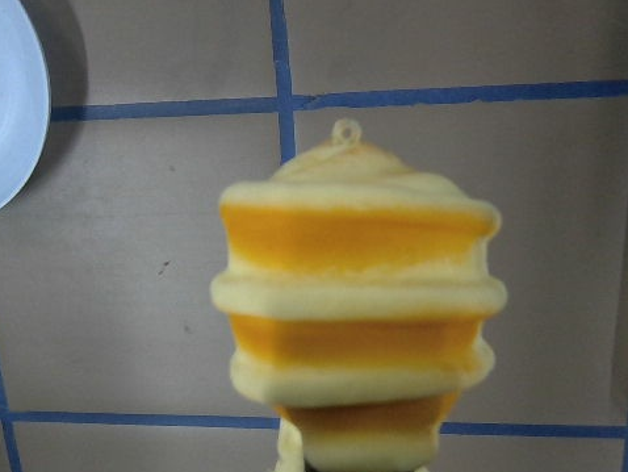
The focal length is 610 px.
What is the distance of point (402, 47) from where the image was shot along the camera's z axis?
382 millimetres

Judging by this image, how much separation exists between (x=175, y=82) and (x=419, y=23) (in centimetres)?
16.2

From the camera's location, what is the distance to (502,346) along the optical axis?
431mm

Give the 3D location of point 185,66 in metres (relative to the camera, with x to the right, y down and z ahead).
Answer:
(-0.084, -0.111, 0.401)

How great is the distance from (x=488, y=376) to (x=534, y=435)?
0.059 meters

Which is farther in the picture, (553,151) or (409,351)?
(553,151)

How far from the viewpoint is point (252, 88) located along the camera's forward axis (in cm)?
40.0

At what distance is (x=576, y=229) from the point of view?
0.402 metres

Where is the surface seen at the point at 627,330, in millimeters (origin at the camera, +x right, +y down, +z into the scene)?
(213, 64, 417)

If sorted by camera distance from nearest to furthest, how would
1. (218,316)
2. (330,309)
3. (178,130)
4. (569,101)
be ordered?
(330,309) → (569,101) → (178,130) → (218,316)

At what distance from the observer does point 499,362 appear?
43.4 centimetres

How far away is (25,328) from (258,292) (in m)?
0.417

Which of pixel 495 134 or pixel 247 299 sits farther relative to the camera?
pixel 495 134

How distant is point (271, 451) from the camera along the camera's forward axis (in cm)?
47.6

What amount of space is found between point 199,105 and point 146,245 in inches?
4.27

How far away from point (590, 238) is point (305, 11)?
23.5 centimetres

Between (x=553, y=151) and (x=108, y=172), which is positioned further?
(x=108, y=172)

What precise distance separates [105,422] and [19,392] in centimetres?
7.5

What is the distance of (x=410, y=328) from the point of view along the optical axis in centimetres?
12.0

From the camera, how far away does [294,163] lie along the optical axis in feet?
0.425

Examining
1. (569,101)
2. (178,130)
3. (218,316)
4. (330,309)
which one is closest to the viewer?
(330,309)

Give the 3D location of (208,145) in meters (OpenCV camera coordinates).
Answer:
(-0.072, -0.061, 0.414)

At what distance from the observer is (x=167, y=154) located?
0.419m
